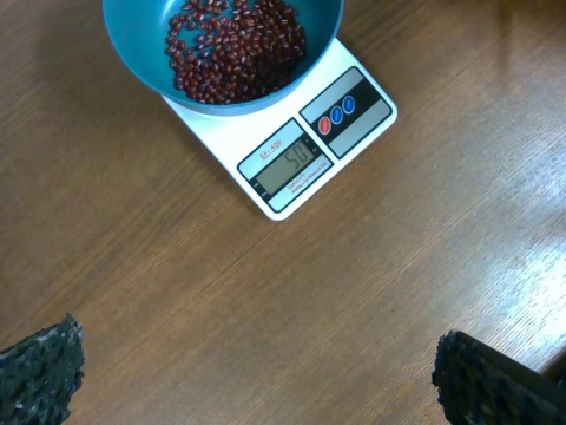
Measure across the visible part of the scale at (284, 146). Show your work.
Physical size: about 15.3 cm
Opposite edges: (221, 162), (348, 50)
Apparent size = sqrt((348 - 221)^2 + (162 - 50)^2) = 169 px
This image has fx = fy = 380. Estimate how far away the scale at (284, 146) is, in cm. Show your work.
Distance = focal length * physical size / apparent size = 380 * 15.3 / 169 = 34.4 cm
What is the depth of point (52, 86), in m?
0.37
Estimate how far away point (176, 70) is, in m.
0.32
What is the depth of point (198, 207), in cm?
35.0
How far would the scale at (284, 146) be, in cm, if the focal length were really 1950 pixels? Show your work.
Distance = focal length * physical size / apparent size = 1950 * 15.3 / 169 = 176.5 cm
